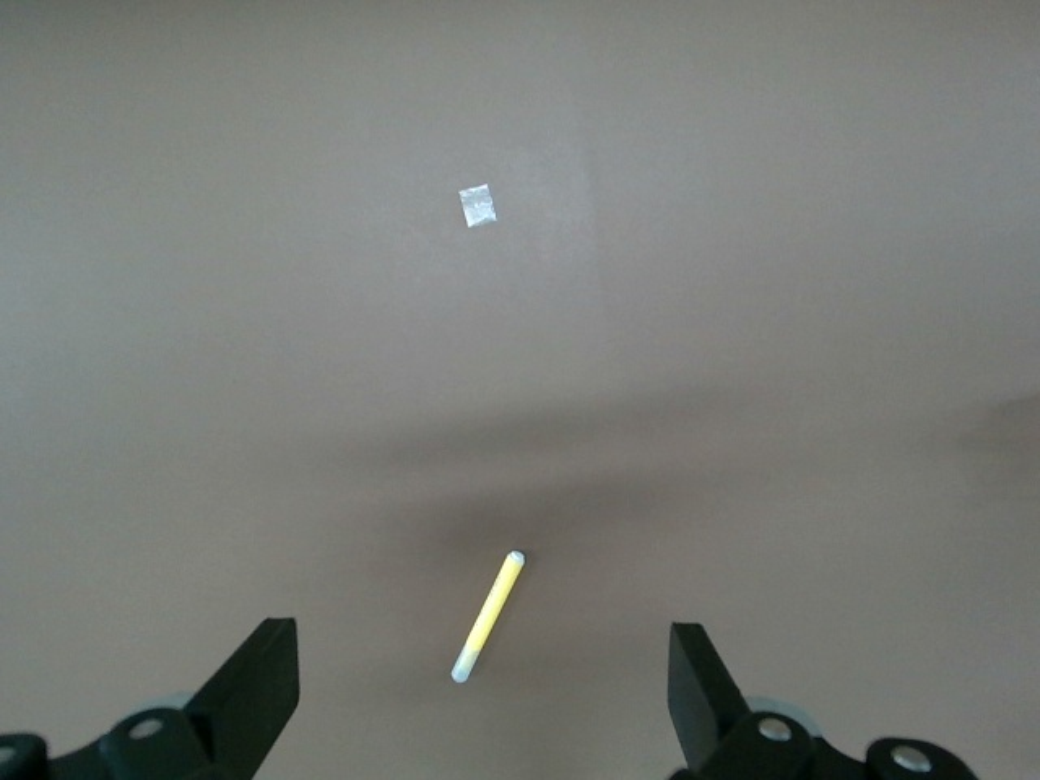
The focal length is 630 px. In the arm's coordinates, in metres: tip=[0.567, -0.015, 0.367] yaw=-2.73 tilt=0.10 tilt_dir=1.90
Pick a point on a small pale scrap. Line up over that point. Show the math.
Small pale scrap: at (478, 208)
Going straight down, the gripper lands at: (516, 389)
Error right in the image ≈ -0.027 m
Error up in the image ≈ 0.147 m
Image right, in the arm's axes = (cos(yaw), sin(yaw)) = (cos(-2.73), sin(-2.73)) = (-0.916, -0.400)
Image up, in the arm's axes = (-sin(yaw), cos(yaw)) = (0.400, -0.916)
Move = error right × image right + error up × image up = -0.027 × (-0.916, -0.400) + 0.147 × (0.400, -0.916) = (0.084, -0.124) m
New position = tip + move = (0.567, -0.015) + (0.084, -0.124) = (0.651, -0.139) m
Length of the move = √(0.084² + (-0.124)²) = 0.150 m
Lined up to begin with (within 0.02 m)? 0.150 ≥ 0.02, so no
